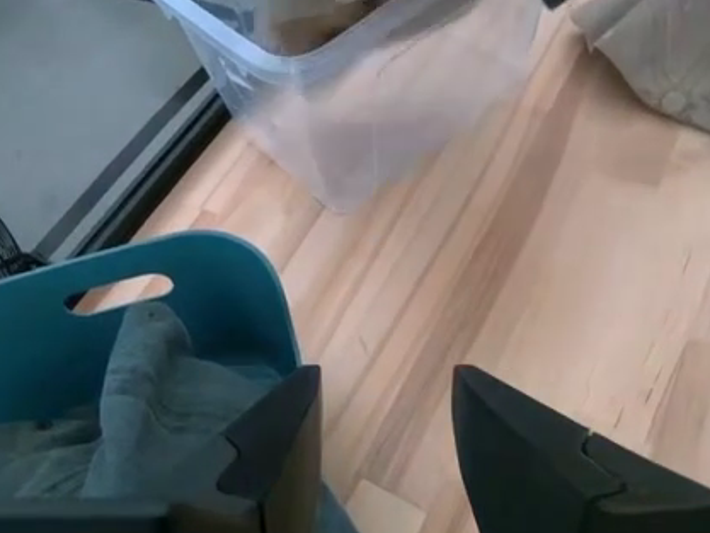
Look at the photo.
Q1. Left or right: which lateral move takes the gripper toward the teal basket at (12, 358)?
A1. Left

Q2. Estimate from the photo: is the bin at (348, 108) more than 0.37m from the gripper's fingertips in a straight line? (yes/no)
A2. No

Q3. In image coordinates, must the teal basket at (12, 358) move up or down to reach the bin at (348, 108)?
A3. Up

